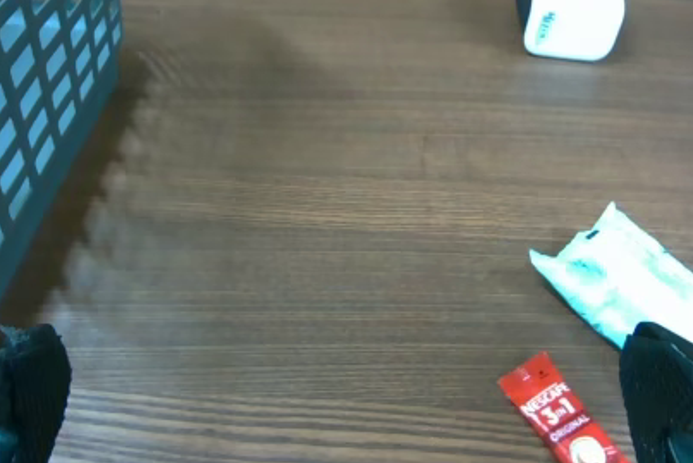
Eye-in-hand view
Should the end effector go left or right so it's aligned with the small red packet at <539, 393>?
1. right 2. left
1. right
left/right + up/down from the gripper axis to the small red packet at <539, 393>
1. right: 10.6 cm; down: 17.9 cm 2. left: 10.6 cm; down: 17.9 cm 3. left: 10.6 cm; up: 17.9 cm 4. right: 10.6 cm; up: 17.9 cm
1. right: 10.6 cm; down: 17.9 cm
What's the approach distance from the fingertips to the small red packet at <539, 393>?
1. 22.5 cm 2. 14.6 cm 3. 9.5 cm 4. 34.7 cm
2. 14.6 cm
